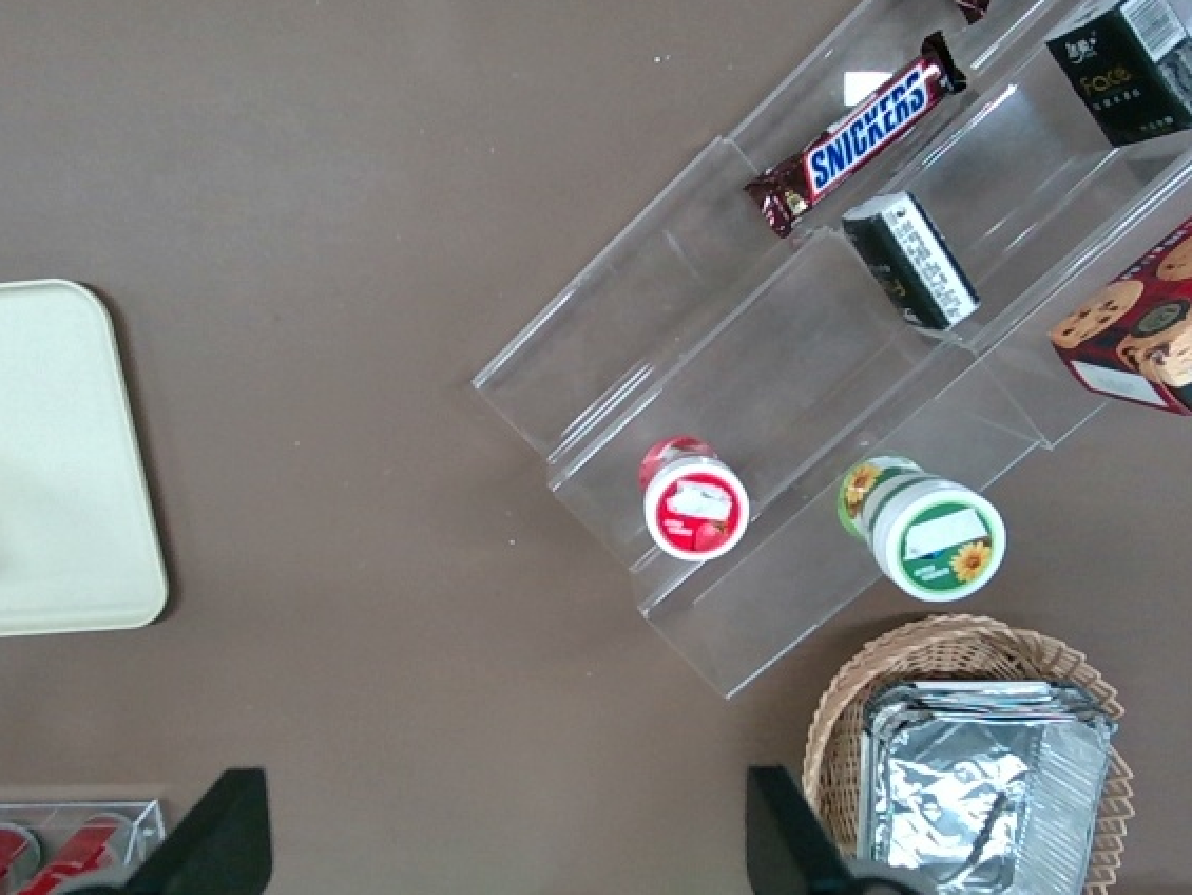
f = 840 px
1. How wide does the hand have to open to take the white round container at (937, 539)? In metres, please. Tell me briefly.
0.051 meters, roughly.
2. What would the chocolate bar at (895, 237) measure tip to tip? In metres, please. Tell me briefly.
Approximately 0.076 meters.
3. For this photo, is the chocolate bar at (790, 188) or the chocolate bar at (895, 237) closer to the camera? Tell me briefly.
Closer: the chocolate bar at (895, 237)
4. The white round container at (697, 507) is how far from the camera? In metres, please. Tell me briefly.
About 0.393 meters from the camera.
